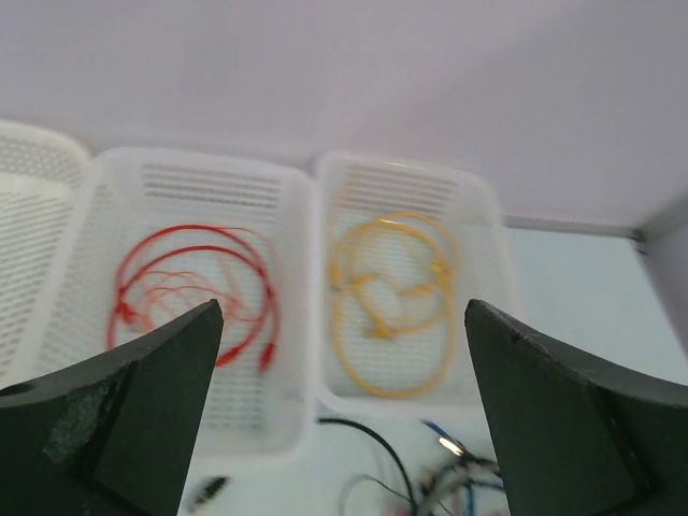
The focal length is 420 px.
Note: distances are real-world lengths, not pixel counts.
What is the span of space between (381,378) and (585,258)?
1.522 ft

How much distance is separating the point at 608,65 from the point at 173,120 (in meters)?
0.529

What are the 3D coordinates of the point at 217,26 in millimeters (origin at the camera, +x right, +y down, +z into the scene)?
(-130, -235, 417)

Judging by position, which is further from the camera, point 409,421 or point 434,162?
point 434,162

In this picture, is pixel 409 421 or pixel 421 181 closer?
pixel 409 421

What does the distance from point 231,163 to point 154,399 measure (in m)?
0.460

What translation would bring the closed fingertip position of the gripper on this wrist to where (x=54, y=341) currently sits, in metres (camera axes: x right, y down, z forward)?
(-0.272, 0.057, 0.238)

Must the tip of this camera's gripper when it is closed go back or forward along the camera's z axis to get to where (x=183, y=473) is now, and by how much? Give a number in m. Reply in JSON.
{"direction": "back", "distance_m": 0.035}

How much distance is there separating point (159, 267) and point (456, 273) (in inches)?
16.29

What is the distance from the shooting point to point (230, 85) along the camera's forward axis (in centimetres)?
47.8

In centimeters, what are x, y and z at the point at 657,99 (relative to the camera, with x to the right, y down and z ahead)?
(40.6, -21.2, 54.5)

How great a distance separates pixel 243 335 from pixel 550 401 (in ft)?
1.517

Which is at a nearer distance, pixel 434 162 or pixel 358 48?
pixel 358 48

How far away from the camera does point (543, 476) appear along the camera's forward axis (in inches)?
3.63

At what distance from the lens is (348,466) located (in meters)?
0.479

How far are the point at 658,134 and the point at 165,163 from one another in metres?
0.684

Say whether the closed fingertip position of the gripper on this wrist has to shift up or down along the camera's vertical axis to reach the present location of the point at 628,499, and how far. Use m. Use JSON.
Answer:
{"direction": "down", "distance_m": 0.021}

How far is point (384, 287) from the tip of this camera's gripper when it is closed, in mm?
455

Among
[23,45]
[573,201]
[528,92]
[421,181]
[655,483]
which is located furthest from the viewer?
[573,201]

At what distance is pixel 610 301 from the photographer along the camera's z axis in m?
0.709

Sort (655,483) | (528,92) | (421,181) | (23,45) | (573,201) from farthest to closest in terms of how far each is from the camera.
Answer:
(573,201) > (421,181) > (528,92) > (23,45) > (655,483)

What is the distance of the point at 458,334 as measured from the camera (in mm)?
588

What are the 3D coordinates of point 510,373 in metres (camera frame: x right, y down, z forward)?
(0.043, 0.030, 0.110)

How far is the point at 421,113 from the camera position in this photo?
1.754ft

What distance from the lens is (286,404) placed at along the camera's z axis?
0.444 metres

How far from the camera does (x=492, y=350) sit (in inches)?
4.85

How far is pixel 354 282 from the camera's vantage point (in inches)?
23.14
